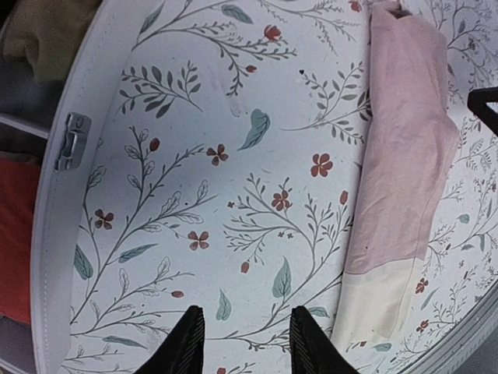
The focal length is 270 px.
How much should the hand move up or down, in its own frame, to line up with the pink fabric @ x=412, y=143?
The up/down move of the end effector in its own frame that lines it up with the pink fabric @ x=412, y=143 is 3.9 centimeters up.
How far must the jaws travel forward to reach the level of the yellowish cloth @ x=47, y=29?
The gripper's remaining advance to be level with the yellowish cloth @ x=47, y=29 is 4.4 centimeters.
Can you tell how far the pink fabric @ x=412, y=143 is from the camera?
The pink fabric @ x=412, y=143 appears at a camera distance of 17.6 centimeters.
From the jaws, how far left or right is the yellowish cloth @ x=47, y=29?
I need to move sideways to line up with the yellowish cloth @ x=47, y=29, and the move is 9.2 centimeters left.
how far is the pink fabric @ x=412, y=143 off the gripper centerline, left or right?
I need to move sideways to line up with the pink fabric @ x=412, y=143, and the move is 12.7 centimeters right.
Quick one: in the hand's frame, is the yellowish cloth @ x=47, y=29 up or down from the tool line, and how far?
The TCP, moving up or down in the tool frame to center on the yellowish cloth @ x=47, y=29, needs to go 11.5 centimeters up.
